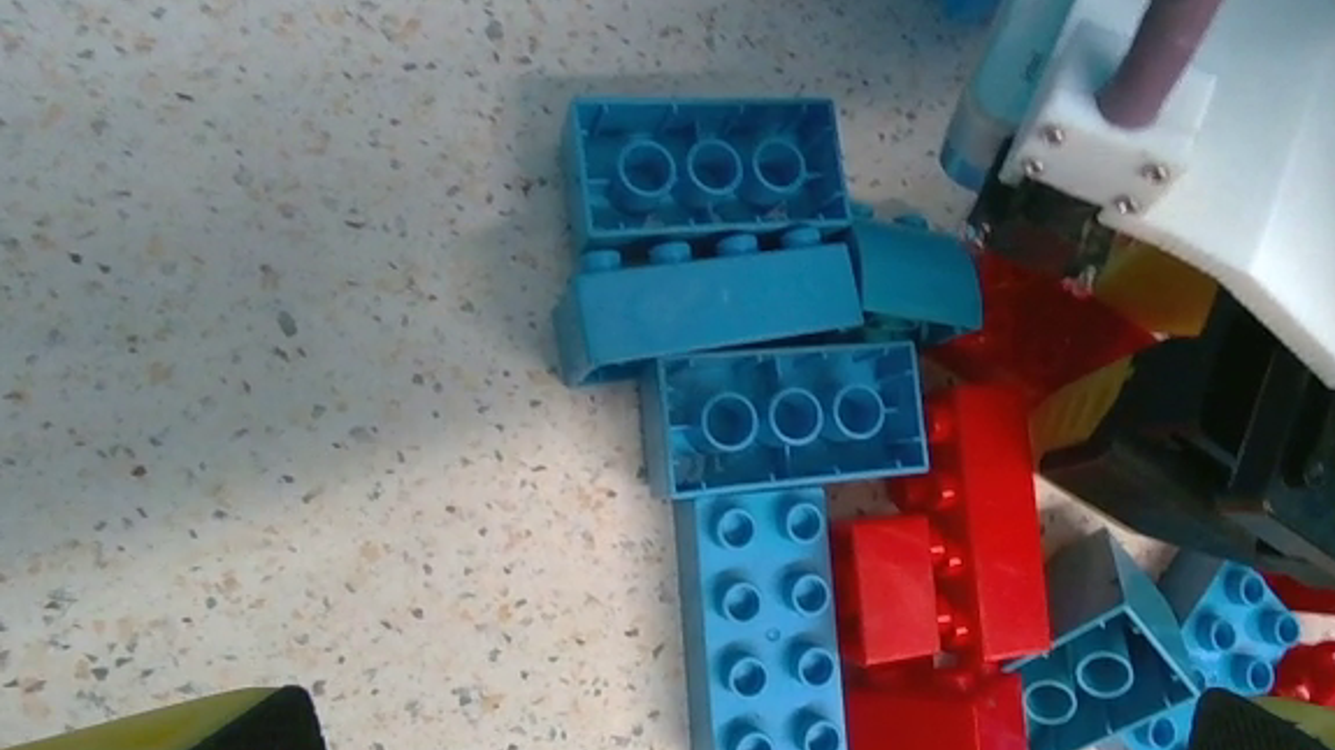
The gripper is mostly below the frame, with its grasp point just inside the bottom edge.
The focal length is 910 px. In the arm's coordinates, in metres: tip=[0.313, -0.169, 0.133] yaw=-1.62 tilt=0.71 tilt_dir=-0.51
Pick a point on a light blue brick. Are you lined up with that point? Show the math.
Light blue brick: pixel (621, 316)
Going straight down, the gripper lands at: (570, 631)
Offset right in the image ≈ 0.004 m
Offset up in the image ≈ 0.067 m
Image right, in the arm's axes = (cos(yaw), sin(yaw)) = (cos(-1.62), sin(-1.62)) = (-0.049, -0.999)
Image up, in the arm's axes = (-sin(yaw), cos(yaw)) = (0.999, -0.049)
Move = offset right × image right + offset up × image up = 0.004 × (-0.049, -0.999) + 0.067 × (0.999, -0.049) = (0.067, -0.007) m
Goal = tip + move = (0.313, -0.169) + (0.067, -0.007) = (0.380, -0.176) m
Distance to move = √(0.067² + (-0.007)²) = 0.067 m
Lined up (within 0.02 m)? 0.067 ≥ 0.02, so no
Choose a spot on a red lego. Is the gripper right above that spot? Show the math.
Red lego: pixel (978, 495)
Going straight down, the gripper lands at: (570, 631)
Offset right in the image ≈ 0.089 m
Offset up in the image ≈ 0.031 m
Image right, in the arm's axes = (cos(yaw), sin(yaw)) = (cos(-1.62), sin(-1.62)) = (-0.049, -0.999)
Image up, in the arm's axes = (-sin(yaw), cos(yaw)) = (0.999, -0.049)
Move = offset right × image right + offset up × image up = 0.089 × (-0.049, -0.999) + 0.031 × (0.999, -0.049) = (0.027, -0.090) m
Goal = tip + move = (0.313, -0.169) + (0.027, -0.090) = (0.340, -0.259) m
Distance to move = √(0.027² + (-0.090)²) = 0.094 m
Lined up (within 0.02 m)? 0.094 ≥ 0.02, so no
